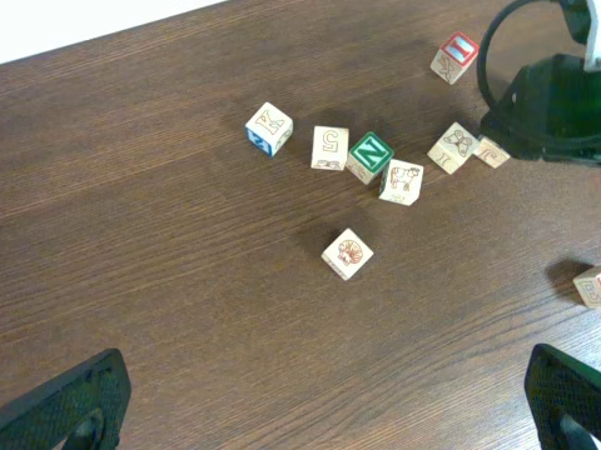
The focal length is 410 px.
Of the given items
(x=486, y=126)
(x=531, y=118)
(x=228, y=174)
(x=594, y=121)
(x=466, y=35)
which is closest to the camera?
(x=594, y=121)

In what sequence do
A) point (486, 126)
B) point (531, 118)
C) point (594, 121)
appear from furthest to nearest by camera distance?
1. point (486, 126)
2. point (531, 118)
3. point (594, 121)

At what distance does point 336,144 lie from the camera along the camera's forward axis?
0.356 metres

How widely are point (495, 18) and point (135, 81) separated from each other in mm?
377

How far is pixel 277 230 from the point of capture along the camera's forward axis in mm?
369

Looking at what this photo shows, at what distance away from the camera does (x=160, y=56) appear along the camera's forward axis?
15.98 inches

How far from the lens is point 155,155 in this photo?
38.3cm

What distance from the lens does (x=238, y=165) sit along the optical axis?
383 millimetres

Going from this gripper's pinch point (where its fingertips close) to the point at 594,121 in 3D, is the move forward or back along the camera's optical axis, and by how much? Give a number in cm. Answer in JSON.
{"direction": "forward", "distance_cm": 14.8}

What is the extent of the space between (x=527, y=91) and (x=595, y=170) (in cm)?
18.1

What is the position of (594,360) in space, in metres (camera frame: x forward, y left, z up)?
(0.346, -0.266, -0.123)

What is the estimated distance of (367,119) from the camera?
1.299 ft

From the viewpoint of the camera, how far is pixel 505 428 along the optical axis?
333 mm

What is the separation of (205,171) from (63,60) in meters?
0.178

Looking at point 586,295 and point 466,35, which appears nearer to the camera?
point 586,295

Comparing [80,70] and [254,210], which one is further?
[80,70]

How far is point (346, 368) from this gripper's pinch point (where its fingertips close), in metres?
0.265

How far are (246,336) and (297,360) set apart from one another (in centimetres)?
4.8

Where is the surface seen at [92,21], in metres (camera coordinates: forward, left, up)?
(0.390, 0.193, 0.189)

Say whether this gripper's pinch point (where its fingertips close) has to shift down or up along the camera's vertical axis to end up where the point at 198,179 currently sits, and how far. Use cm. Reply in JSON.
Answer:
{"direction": "up", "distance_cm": 7.6}

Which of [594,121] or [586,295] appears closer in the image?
[594,121]

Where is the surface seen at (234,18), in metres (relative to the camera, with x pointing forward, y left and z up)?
(0.418, 0.066, 0.211)

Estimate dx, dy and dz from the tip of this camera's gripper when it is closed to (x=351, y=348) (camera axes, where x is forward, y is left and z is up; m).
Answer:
(0.251, -0.038, -0.072)

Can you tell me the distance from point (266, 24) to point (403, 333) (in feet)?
1.089

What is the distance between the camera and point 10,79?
397 mm

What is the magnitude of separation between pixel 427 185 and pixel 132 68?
306 millimetres

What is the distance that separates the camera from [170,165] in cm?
38.1
